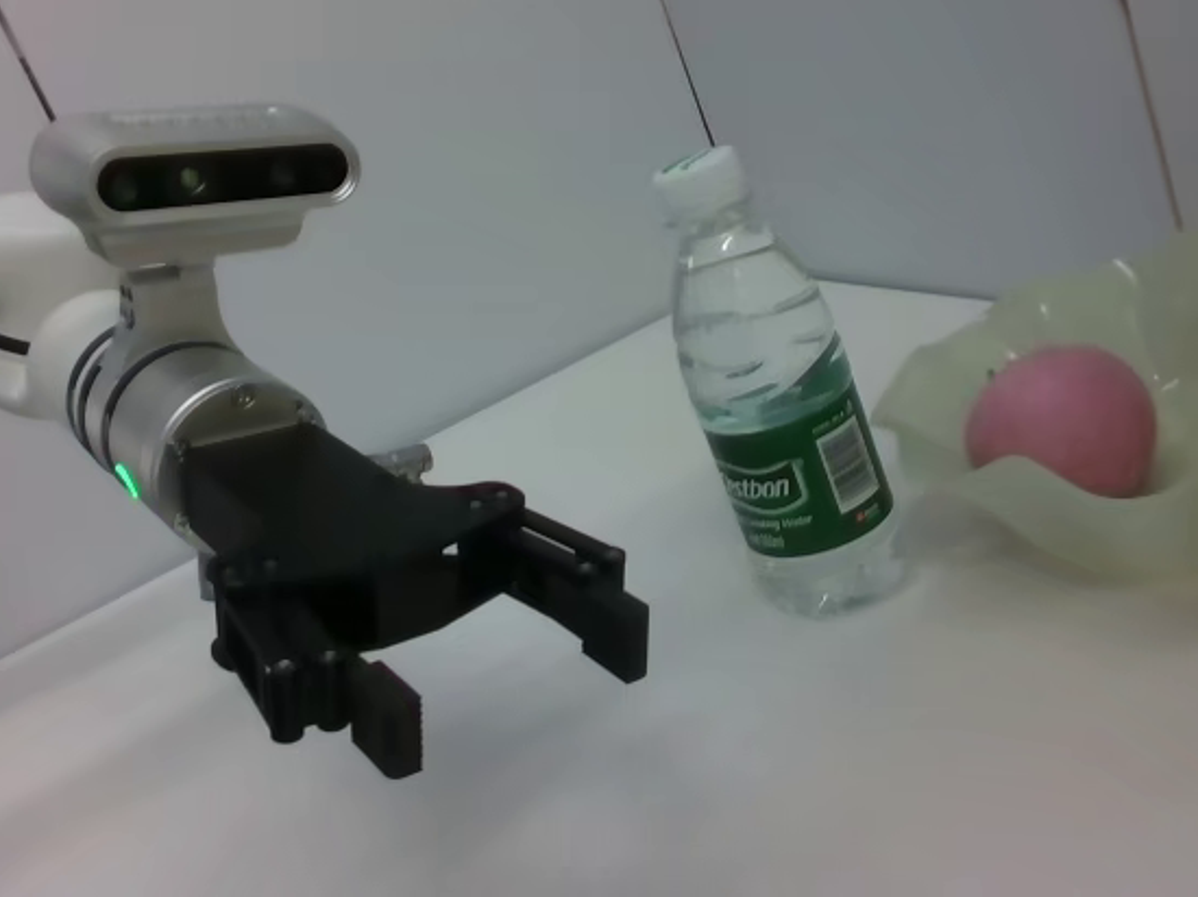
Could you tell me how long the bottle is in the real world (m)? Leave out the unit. 0.179
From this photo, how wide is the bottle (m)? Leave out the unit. 0.058
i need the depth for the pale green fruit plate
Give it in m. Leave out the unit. 0.414
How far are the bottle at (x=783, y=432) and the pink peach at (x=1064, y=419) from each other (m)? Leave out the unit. 0.101
